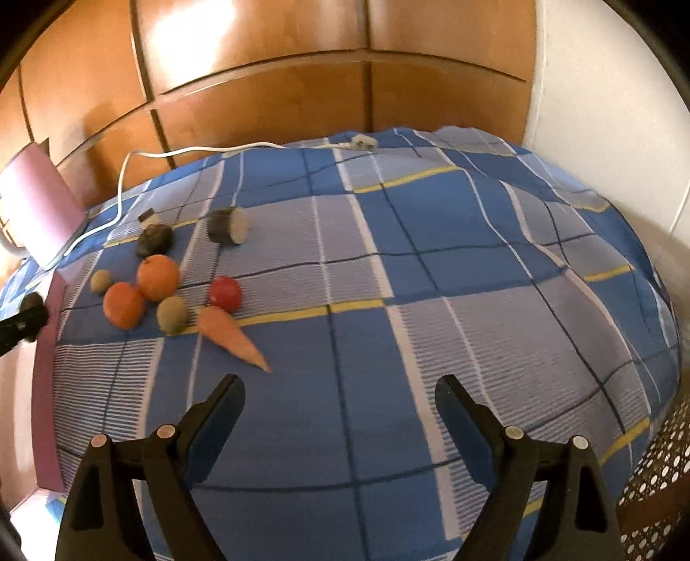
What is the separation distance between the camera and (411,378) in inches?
5.50

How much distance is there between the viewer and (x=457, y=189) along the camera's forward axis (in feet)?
0.795

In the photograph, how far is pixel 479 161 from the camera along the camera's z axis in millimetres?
334

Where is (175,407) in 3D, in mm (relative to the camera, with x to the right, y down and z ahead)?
(-101, 66, 132)

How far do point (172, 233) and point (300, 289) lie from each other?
0.172 metres

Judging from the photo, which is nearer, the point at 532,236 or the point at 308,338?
the point at 308,338

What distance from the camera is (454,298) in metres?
0.175

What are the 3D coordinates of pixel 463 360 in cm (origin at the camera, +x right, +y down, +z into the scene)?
(7.4, 3.5, 14.4)

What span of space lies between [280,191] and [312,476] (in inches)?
11.18

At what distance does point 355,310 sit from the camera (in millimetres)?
175

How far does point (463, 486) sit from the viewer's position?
96 millimetres

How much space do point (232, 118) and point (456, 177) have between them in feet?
1.269

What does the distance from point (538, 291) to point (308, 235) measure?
0.675 feet

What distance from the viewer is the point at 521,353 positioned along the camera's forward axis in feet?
0.464

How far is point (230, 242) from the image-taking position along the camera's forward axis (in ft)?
0.727

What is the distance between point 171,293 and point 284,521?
187 millimetres

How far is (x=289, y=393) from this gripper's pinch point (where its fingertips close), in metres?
0.034

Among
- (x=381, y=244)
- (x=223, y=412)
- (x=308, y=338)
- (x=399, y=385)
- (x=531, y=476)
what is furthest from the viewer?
(x=381, y=244)

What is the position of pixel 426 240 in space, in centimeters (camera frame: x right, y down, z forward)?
(7.6, -5.3, 21.8)

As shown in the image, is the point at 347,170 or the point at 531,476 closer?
the point at 531,476

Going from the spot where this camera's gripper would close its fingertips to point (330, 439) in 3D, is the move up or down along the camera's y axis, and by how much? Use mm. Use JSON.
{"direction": "down", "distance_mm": 33}

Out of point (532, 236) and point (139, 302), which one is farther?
point (532, 236)

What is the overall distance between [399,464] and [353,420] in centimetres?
3.3

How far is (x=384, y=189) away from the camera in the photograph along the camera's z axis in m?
0.269

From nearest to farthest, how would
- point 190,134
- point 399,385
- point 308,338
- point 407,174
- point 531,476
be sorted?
point 531,476, point 399,385, point 308,338, point 407,174, point 190,134

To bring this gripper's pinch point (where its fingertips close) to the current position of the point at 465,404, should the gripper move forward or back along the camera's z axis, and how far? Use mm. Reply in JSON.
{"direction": "back", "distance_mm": 49}

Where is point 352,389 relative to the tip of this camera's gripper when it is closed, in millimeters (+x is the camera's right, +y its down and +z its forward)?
(6, 11, 9)
